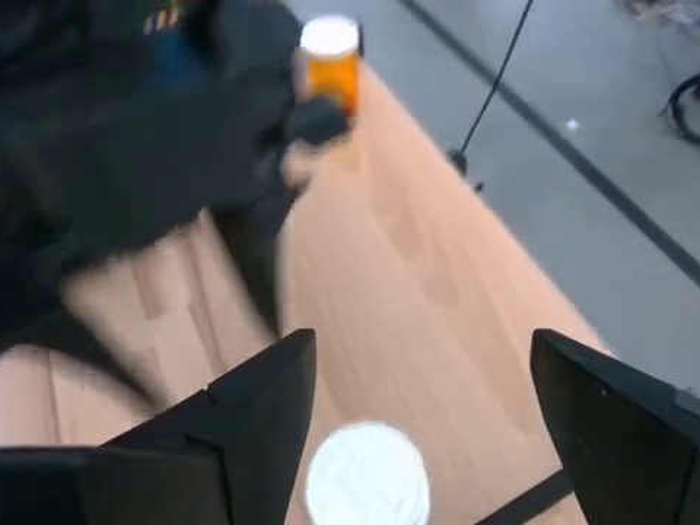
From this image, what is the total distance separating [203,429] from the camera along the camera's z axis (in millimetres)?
63

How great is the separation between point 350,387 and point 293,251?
10.9 centimetres

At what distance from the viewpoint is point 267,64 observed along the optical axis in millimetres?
119

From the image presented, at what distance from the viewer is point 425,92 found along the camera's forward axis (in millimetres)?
1998

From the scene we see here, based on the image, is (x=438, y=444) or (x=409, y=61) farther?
(x=409, y=61)

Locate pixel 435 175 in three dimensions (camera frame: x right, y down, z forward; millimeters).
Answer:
(68, -69, 372)

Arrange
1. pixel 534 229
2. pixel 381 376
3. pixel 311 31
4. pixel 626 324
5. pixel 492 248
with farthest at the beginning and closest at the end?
pixel 534 229, pixel 626 324, pixel 311 31, pixel 492 248, pixel 381 376

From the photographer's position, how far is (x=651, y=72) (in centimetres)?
196.8

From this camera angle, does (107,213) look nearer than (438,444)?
Yes

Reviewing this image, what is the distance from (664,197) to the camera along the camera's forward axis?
5.189ft

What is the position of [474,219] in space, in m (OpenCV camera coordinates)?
(0.093, -0.032, 0.345)

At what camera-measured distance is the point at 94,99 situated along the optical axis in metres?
0.10

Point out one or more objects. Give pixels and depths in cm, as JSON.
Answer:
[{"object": "orange bottle", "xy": [327, 63], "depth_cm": 37.8}]

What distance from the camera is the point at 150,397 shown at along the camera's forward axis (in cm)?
18.5

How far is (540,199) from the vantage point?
1.62 m

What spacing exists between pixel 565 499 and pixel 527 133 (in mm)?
1815

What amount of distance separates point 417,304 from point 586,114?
74.56 inches

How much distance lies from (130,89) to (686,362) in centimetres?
155.2
